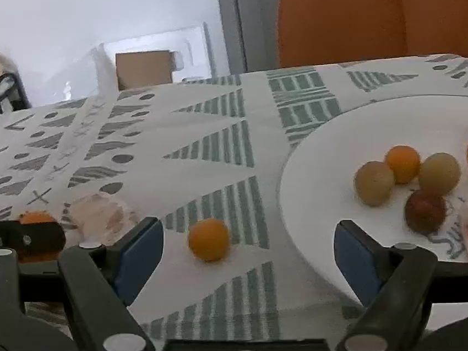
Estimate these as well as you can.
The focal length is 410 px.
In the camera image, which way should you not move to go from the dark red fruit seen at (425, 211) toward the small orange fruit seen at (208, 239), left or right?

right

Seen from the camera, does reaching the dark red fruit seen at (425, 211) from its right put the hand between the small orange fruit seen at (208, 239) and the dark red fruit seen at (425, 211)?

no

